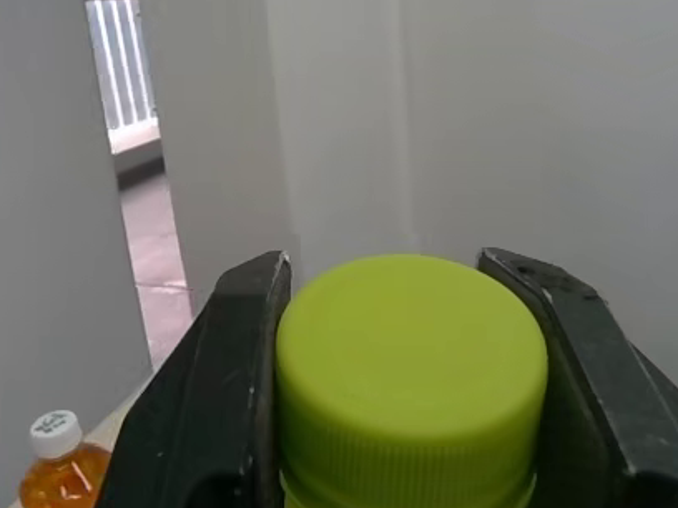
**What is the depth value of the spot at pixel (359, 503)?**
In this image, the depth of the spot at pixel (359, 503) is roughly 68 mm.

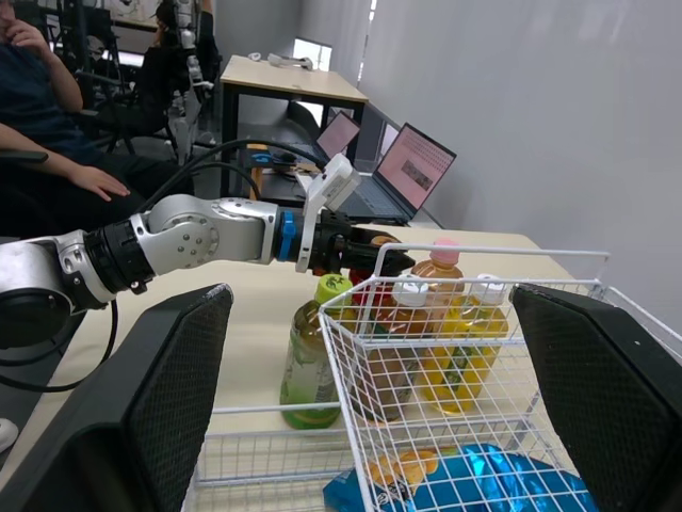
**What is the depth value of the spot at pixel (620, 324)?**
In this image, the depth of the spot at pixel (620, 324) is roughly 72 mm.

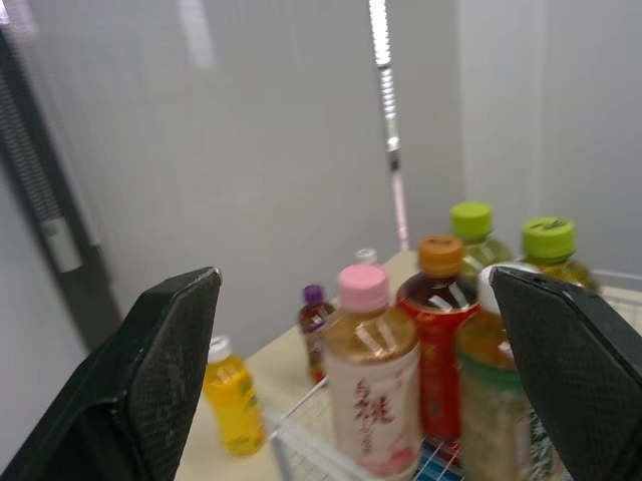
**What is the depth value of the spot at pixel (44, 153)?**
In this image, the depth of the spot at pixel (44, 153) is roughly 487 mm.

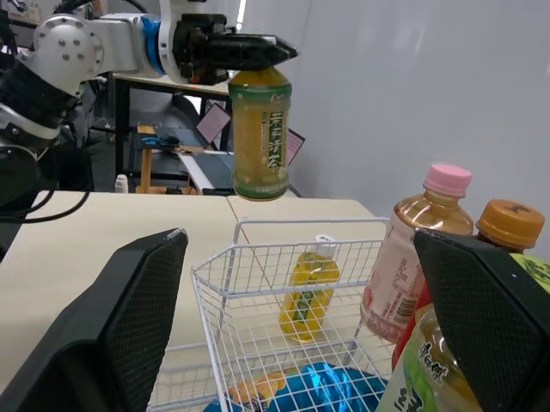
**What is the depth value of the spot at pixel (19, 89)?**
In this image, the depth of the spot at pixel (19, 89) is roughly 299 mm.

